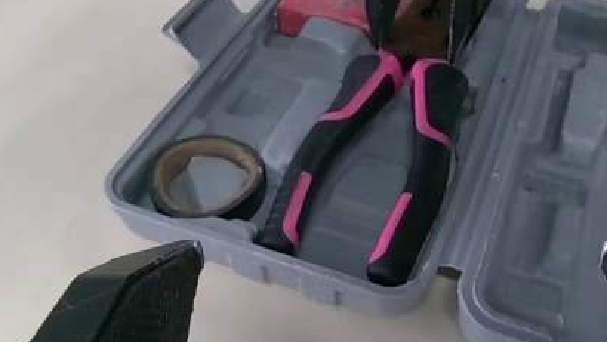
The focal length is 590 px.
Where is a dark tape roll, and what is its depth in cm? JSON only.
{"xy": [175, 156], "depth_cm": 22.6}
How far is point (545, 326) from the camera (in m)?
0.186
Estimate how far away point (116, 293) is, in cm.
7.2
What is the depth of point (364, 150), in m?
0.237
